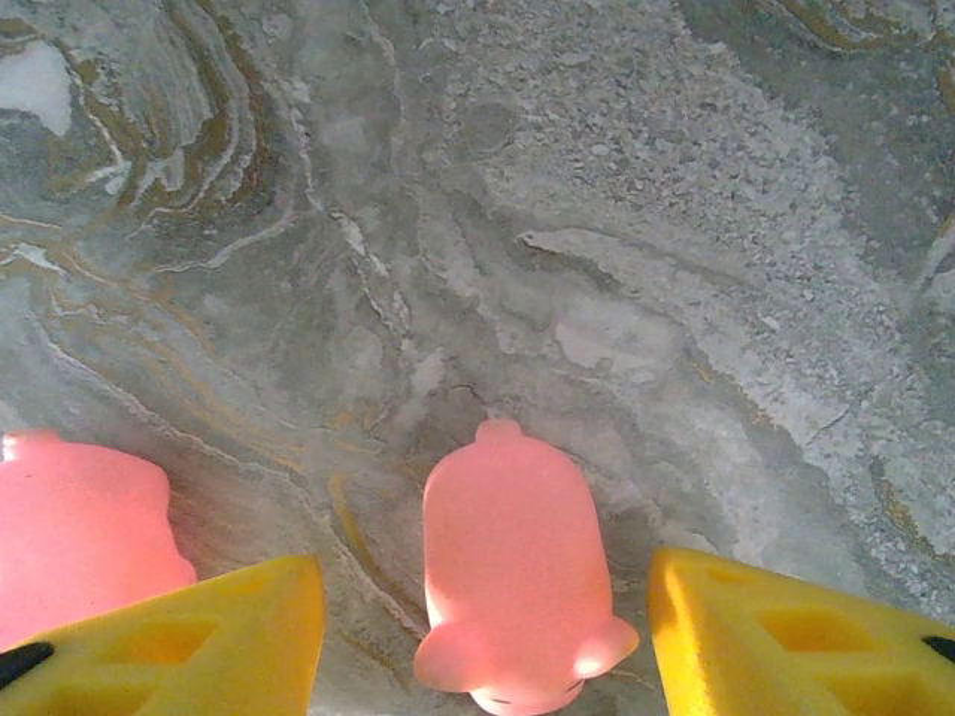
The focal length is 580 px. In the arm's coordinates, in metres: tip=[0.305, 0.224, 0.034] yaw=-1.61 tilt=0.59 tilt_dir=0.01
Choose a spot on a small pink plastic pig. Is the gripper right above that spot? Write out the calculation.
Small pink plastic pig: at (512, 537)
Going straight down, the gripper lands at: (486, 579)
Gap right in the image ≈ 0.005 m
Gap up in the image ≈ 0.008 m
Image right, in the arm's axes = (cos(yaw), sin(yaw)) = (cos(-1.61), sin(-1.61)) = (-0.039, -0.999)
Image up, in the arm's axes = (-sin(yaw), cos(yaw)) = (0.999, -0.039)
Move = gap right · image right + gap up · image up = 0.005 · (-0.039, -0.999) + 0.008 · (0.999, -0.039) = (0.008, -0.005) m
Target = tip + move = (0.305, 0.224) + (0.008, -0.005) = (0.313, 0.219) m
Distance to move = √(0.008² + (-0.005)²) = 0.009 m
Lined up (within 0.02 m)? 0.009 < 0.02, so yes
